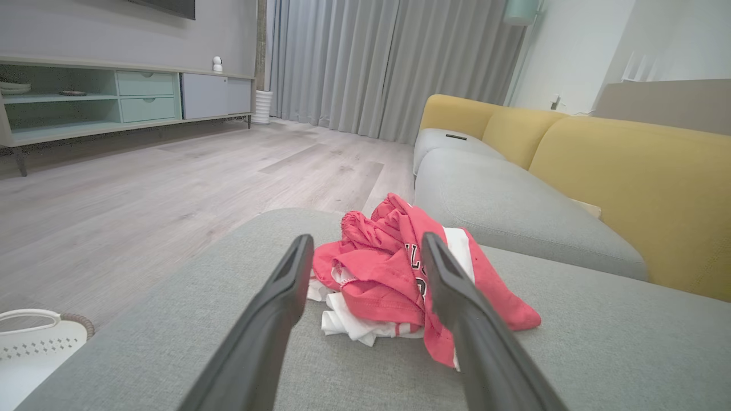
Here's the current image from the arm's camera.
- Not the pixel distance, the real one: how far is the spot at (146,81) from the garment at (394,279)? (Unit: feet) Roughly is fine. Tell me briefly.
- distance from the spot at (146,81) to the garment at (394,279) is roughly 7 ft
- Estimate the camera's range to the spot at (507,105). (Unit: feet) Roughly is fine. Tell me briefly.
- The camera sees the spot at (507,105) at a depth of 11 ft.
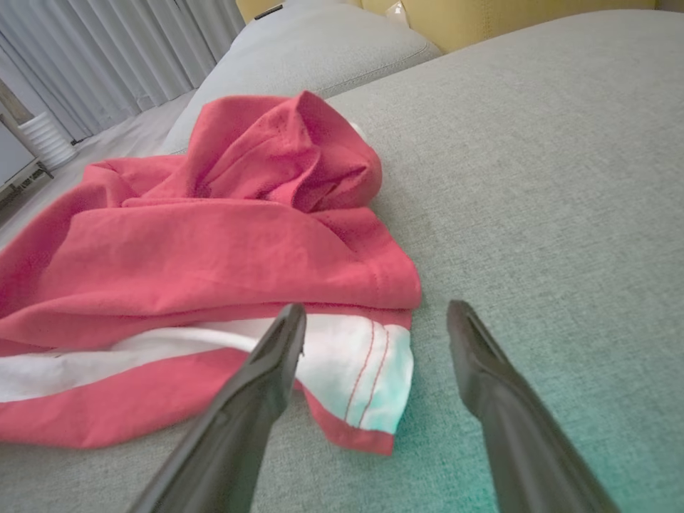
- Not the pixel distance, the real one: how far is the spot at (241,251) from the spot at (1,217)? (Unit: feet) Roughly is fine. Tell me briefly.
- distance from the spot at (241,251) to the spot at (1,217) is roughly 10 ft
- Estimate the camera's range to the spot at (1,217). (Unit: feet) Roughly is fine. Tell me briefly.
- The camera sees the spot at (1,217) at a depth of 8 ft.
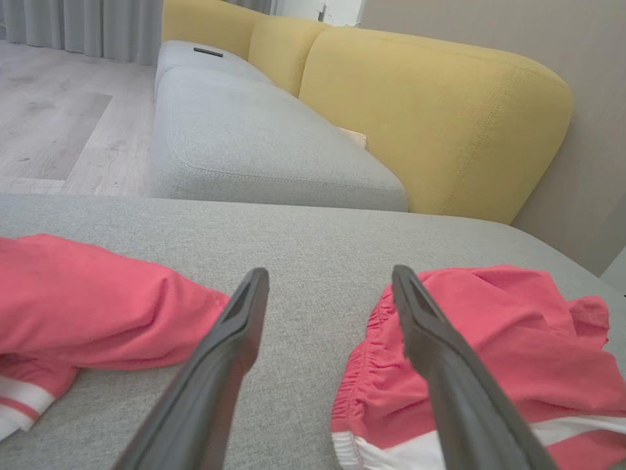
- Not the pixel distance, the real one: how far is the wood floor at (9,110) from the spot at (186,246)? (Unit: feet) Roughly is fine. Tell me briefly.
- distance from the wood floor at (9,110) to the spot at (186,246) is roughly 6 ft
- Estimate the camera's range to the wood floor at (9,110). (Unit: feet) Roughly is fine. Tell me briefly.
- The camera sees the wood floor at (9,110) at a depth of 5 ft.
